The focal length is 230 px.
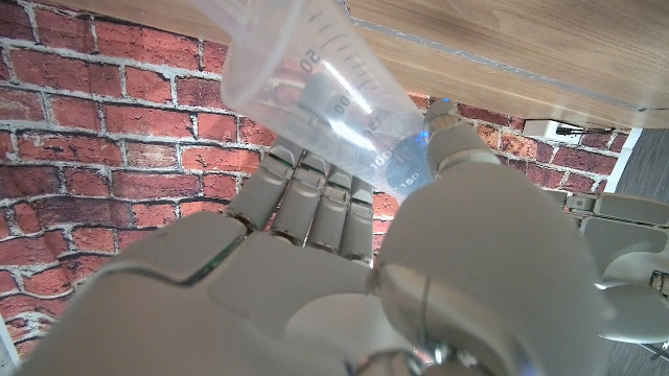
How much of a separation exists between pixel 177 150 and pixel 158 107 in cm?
9.2

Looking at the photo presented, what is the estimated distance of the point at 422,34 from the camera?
0.31m

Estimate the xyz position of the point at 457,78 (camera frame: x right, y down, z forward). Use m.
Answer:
(0.235, -0.215, 0.459)

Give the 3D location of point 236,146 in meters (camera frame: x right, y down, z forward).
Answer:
(-0.257, -0.115, 0.586)

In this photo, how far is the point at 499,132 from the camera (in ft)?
2.31

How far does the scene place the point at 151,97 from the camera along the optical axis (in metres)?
0.50

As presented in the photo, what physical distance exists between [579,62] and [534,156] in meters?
0.55

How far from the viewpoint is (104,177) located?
53.5 centimetres

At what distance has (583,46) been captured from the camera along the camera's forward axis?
10.66 inches

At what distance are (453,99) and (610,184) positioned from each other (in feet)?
2.38

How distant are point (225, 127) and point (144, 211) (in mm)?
275

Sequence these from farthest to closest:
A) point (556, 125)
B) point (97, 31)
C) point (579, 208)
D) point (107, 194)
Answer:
1. point (556, 125)
2. point (107, 194)
3. point (97, 31)
4. point (579, 208)

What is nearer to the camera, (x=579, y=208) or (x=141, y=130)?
(x=579, y=208)

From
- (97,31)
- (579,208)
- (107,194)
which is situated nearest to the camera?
(579,208)

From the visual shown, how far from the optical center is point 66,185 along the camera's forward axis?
526 mm

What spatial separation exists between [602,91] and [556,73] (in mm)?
120

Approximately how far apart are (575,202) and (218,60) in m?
0.66

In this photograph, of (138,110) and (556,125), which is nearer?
(138,110)

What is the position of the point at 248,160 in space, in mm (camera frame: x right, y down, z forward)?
(-232, -85, 598)

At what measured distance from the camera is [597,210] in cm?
22.9

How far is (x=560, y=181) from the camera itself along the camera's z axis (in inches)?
31.50

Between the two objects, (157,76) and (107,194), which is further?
(107,194)

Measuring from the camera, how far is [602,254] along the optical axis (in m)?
0.22
